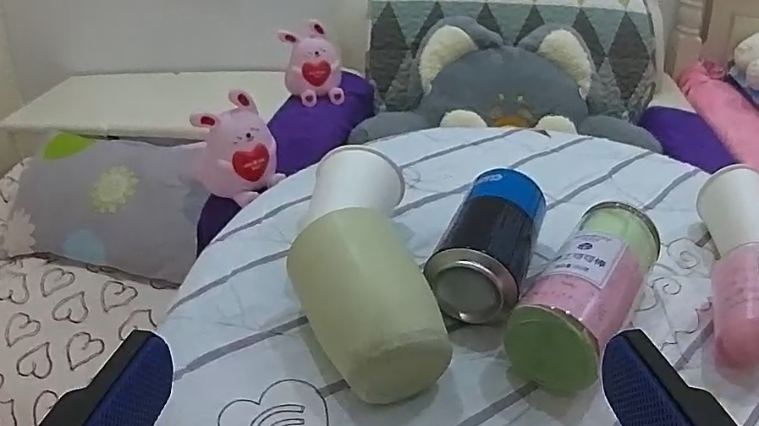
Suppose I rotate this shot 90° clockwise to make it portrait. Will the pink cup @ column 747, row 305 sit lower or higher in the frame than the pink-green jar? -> lower
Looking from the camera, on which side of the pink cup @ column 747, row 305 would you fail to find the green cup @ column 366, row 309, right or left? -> right
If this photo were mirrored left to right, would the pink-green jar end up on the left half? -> yes
